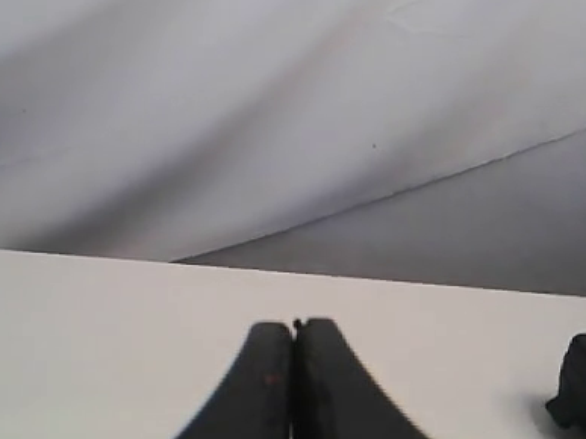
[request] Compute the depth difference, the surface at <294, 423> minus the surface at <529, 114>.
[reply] -86.2 centimetres
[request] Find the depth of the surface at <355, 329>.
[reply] 63.6 centimetres
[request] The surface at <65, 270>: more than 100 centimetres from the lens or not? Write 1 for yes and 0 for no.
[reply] 0
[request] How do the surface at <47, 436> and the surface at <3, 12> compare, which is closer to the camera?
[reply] The surface at <47, 436>
